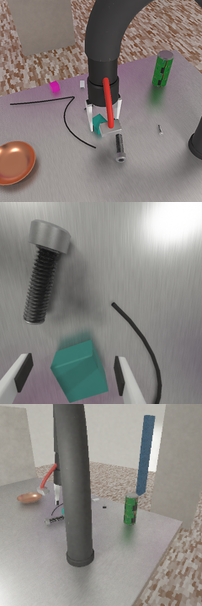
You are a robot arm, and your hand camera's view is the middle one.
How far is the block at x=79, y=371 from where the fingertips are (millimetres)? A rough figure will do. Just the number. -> 30
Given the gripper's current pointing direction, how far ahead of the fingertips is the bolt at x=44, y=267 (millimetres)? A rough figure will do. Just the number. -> 30
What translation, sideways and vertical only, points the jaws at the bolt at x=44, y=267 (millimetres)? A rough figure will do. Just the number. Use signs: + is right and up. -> [-24, +68]
